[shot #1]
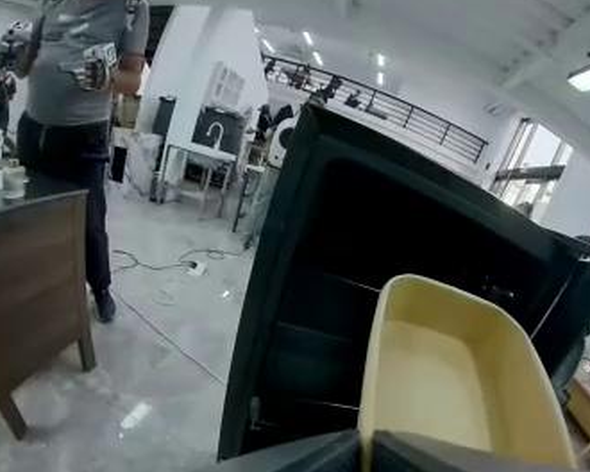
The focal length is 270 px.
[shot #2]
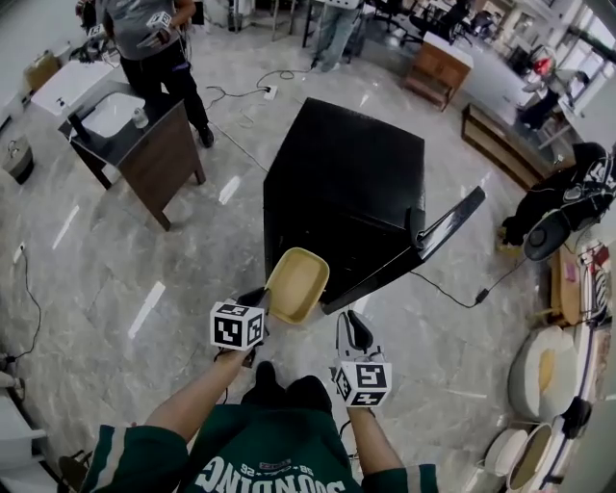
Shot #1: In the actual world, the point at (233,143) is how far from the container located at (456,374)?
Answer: distance from the point at (233,143) to the container located at (456,374) is roughly 3.73 meters
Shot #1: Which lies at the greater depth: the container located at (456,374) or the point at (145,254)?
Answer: Of the container located at (456,374) and the point at (145,254), the one farther from the camera is the point at (145,254).
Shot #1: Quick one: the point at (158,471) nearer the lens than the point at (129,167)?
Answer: Yes
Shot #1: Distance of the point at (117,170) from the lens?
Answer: The camera's distance to the point at (117,170) comes out to 3.07 meters.
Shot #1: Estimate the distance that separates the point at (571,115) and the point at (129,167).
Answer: The segment joining the point at (571,115) and the point at (129,167) has a length of 5.21 meters.
